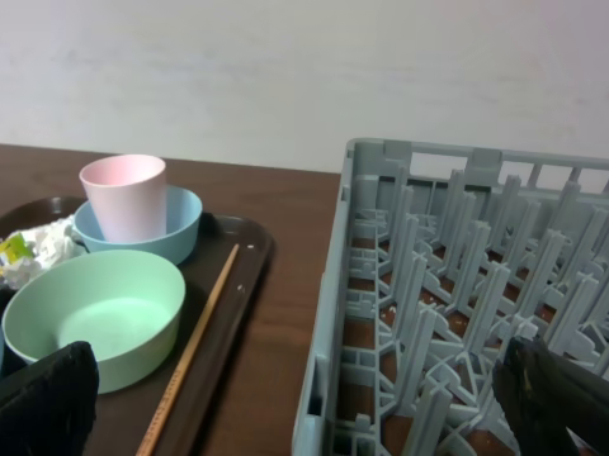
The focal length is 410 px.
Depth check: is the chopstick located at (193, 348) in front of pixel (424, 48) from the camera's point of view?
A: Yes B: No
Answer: A
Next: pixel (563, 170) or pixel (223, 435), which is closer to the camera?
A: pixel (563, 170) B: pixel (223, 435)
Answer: B
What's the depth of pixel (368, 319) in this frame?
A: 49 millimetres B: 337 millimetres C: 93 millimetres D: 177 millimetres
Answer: B
